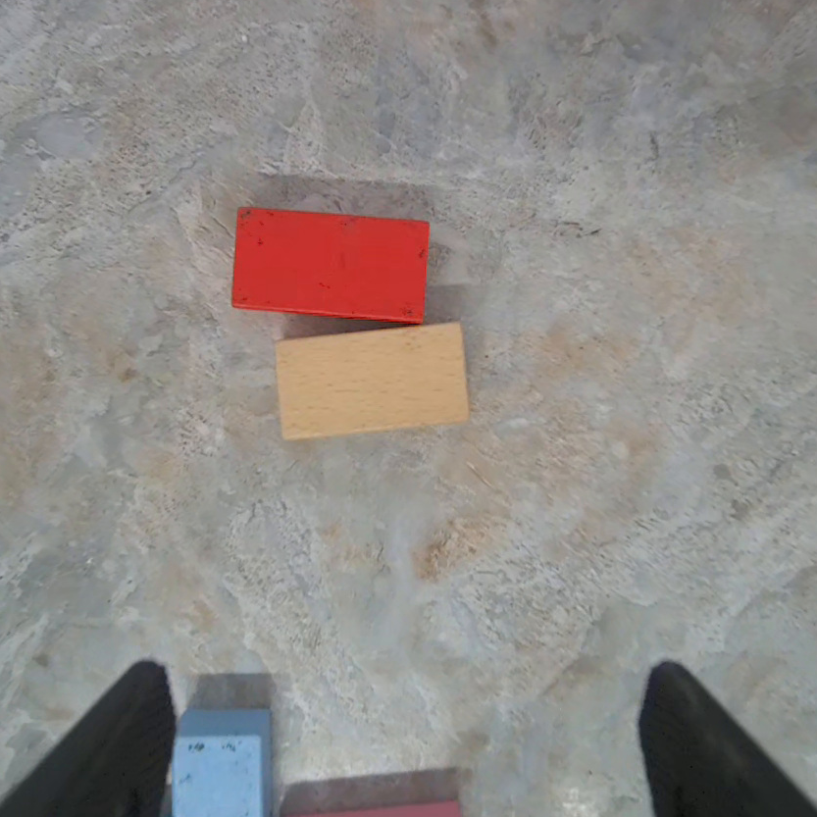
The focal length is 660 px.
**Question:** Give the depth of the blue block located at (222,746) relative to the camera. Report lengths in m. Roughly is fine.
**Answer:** Looks like 0.21 meters.

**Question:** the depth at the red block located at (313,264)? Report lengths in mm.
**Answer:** Somewhere near 208 millimeters.

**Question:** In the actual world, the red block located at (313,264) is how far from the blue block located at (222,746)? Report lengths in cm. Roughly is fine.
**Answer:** Best guess: 14 centimeters.

